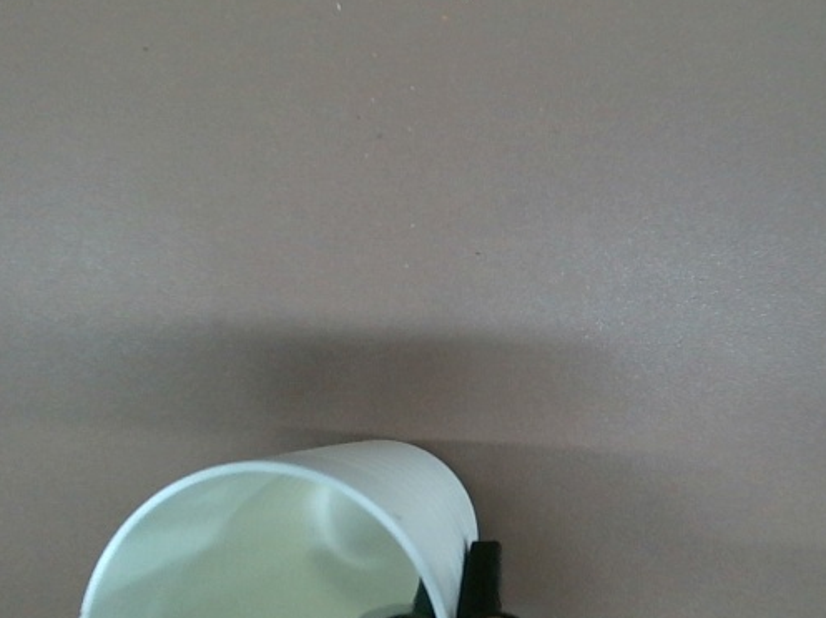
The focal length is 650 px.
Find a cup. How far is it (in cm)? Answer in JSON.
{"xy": [308, 540], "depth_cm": 18.9}
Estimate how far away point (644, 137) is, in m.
0.200
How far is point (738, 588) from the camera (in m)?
0.199
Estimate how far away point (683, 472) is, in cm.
20.0
